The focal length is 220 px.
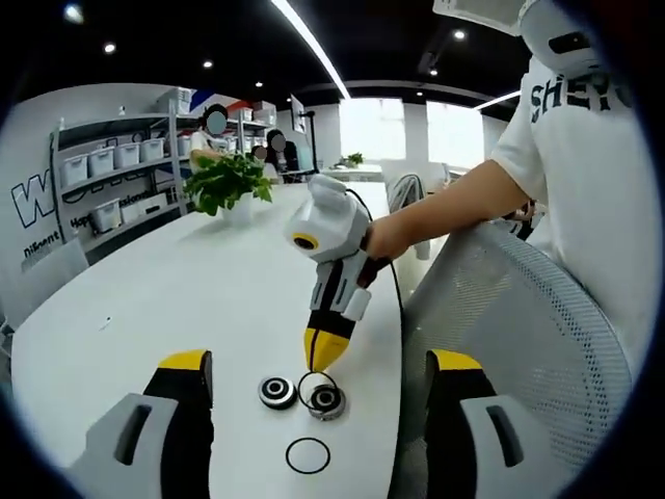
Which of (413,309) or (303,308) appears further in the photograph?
(303,308)

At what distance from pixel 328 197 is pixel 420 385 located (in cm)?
24.9

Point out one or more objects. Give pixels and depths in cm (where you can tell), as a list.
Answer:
- thin black rubber ring (302, 388)
- grey mesh chair (499, 313)
- potted plant (223, 182): 73.0 cm

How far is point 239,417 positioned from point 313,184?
0.876ft

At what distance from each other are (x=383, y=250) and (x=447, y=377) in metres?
0.188

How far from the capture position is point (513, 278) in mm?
165

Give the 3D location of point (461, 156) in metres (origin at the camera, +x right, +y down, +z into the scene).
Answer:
(3.538, -2.557, 4.635)

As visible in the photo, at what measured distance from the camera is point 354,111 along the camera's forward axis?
484.3cm

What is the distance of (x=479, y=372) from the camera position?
0.071m

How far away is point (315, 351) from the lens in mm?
204

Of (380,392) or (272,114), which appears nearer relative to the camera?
(380,392)

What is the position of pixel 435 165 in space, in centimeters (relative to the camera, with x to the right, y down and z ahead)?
(280.5, -227.3, 492.5)

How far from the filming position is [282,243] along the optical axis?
637mm

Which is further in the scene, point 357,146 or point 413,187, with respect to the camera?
point 357,146

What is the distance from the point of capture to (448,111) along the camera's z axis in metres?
4.294

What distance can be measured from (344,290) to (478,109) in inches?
270.95

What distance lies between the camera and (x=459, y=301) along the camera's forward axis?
23.3 centimetres

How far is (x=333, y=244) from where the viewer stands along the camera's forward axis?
21.6 centimetres
